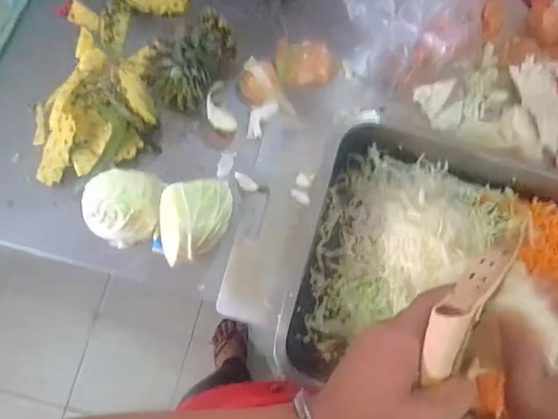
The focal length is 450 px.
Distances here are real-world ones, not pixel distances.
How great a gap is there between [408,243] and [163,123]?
1.167 ft

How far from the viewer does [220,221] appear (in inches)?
21.68

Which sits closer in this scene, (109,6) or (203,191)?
(203,191)

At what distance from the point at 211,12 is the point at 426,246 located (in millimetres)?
394

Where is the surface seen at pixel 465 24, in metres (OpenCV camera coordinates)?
(0.237, -0.232, 0.593)

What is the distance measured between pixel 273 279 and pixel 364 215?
0.148 m

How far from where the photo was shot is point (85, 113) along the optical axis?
58.5cm

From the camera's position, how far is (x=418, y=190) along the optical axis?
0.573 m

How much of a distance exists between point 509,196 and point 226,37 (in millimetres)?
426

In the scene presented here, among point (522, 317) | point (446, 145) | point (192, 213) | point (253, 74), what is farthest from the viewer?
point (253, 74)

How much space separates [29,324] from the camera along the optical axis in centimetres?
161.7

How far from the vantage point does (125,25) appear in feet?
2.088

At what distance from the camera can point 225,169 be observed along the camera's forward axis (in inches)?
24.02

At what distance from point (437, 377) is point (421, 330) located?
0.033 metres

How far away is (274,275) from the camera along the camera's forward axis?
0.597 meters

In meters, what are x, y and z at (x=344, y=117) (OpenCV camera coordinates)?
(0.092, -0.126, 0.640)

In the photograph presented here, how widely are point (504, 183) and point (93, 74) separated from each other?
1.771 ft

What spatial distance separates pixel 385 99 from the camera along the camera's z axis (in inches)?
25.45

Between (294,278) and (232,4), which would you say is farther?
(232,4)

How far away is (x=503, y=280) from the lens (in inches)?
13.82

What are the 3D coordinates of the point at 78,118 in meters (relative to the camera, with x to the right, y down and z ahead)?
(-0.254, -0.113, 0.589)

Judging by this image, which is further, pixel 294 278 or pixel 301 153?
pixel 301 153

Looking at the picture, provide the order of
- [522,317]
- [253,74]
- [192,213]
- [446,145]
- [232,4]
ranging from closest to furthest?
[522,317] → [192,213] → [446,145] → [253,74] → [232,4]
